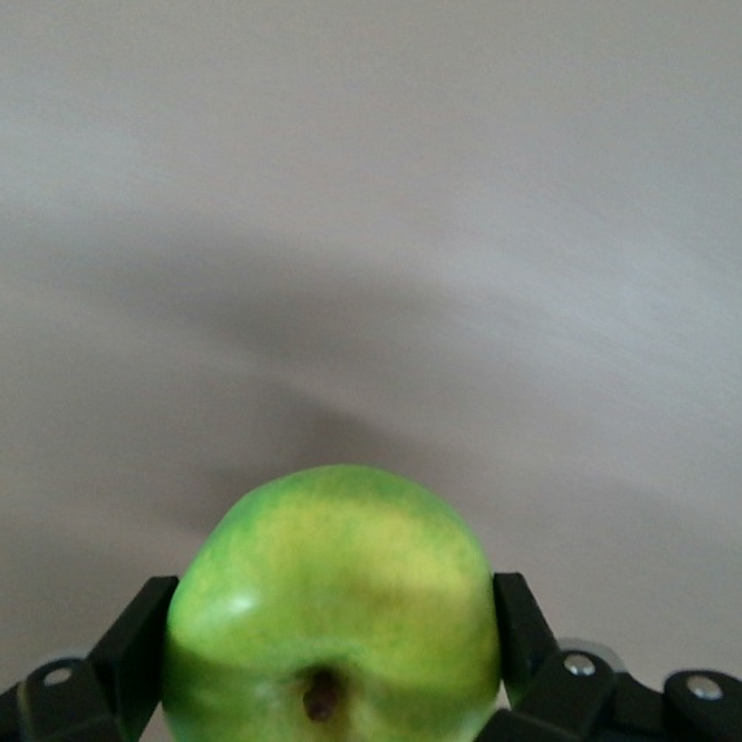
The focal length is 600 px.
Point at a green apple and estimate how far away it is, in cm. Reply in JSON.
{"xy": [333, 614], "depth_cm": 12.1}
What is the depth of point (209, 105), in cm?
27.1
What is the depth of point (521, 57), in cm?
25.1
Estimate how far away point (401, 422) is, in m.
0.28
